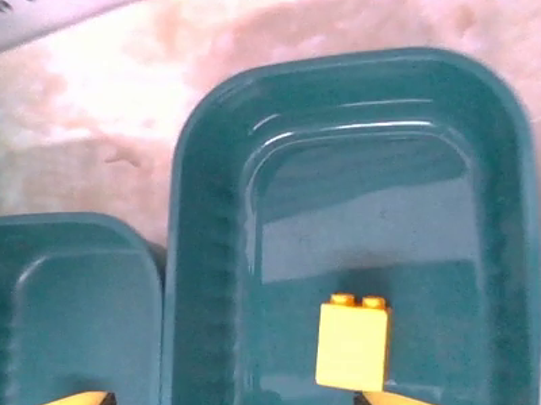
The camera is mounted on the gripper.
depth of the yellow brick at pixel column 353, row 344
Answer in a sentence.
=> The camera is separated from the yellow brick at pixel column 353, row 344 by 0.260 meters.
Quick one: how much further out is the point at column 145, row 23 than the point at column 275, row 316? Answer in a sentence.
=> Seen from the camera, the point at column 145, row 23 lies further off than the point at column 275, row 316 by about 0.066 meters.
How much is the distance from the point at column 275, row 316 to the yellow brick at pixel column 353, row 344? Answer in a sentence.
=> The yellow brick at pixel column 353, row 344 lies at a distance from the point at column 275, row 316 of about 0.060 meters.
